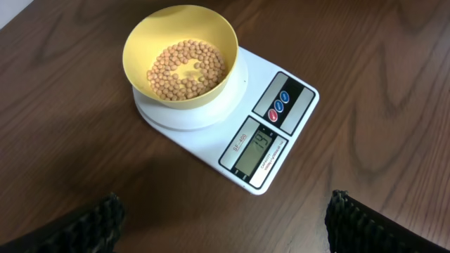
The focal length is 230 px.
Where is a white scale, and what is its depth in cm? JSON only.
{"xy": [238, 132], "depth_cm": 26.3}
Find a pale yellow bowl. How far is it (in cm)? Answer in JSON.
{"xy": [180, 23], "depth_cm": 26.8}
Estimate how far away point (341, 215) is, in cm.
9.0
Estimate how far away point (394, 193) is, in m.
0.25
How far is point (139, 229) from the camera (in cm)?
25.0
